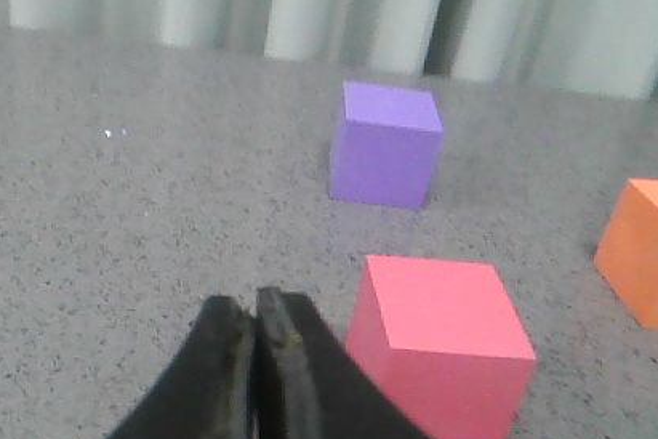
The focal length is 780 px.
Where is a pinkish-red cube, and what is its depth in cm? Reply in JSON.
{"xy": [437, 335], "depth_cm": 31.7}
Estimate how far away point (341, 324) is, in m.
0.407
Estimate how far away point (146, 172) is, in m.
0.514
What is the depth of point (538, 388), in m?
0.385
